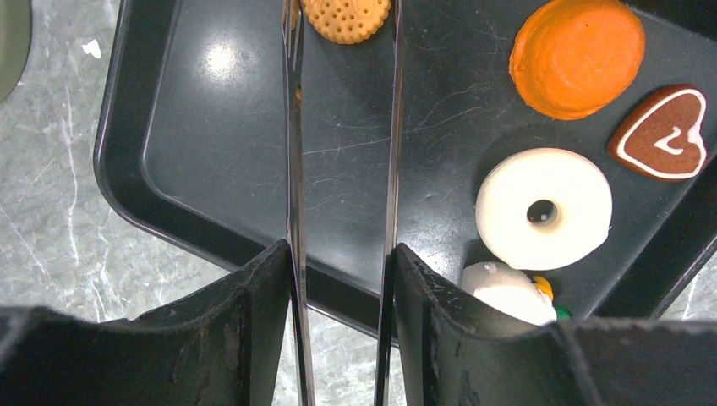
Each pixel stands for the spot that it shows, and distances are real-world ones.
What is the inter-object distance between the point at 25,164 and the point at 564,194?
14.03 inches

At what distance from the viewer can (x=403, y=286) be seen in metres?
0.114

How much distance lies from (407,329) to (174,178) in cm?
20.5

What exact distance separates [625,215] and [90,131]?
1.136 feet

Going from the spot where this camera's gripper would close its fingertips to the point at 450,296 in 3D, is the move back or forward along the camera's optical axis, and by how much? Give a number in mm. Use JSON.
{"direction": "back", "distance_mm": 59}

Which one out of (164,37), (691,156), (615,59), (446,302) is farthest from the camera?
(164,37)

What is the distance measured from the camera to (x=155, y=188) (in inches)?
9.86

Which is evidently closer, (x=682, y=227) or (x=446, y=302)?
(x=446, y=302)

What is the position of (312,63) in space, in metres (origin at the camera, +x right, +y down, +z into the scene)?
(-0.026, -0.083, 0.213)

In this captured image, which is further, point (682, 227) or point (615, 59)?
point (682, 227)

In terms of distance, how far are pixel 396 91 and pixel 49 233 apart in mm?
280

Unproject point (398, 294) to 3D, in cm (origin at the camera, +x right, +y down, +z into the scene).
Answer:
(1.5, 3.2, 12.9)

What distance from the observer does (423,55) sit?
204 mm

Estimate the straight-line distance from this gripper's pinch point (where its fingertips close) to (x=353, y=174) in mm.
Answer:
87

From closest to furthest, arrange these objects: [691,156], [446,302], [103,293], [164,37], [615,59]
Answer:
1. [446,302]
2. [615,59]
3. [691,156]
4. [164,37]
5. [103,293]

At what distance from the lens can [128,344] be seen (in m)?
0.044

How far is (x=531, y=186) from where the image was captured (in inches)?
7.49

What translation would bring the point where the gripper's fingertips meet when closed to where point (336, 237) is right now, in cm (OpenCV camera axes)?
(-0.7, 0.4, 9.3)

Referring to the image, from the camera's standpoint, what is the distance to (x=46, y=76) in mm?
240

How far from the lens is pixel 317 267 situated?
25.0 cm

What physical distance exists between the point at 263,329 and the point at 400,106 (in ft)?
0.490

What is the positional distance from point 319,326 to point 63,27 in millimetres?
258

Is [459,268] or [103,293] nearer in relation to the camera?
[459,268]

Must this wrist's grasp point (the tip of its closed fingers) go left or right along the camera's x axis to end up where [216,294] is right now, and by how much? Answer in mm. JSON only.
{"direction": "left", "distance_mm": 29}

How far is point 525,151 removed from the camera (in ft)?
0.628

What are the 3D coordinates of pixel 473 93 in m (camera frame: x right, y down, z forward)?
(0.066, -0.063, 0.205)

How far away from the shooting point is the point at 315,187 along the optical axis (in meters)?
0.234
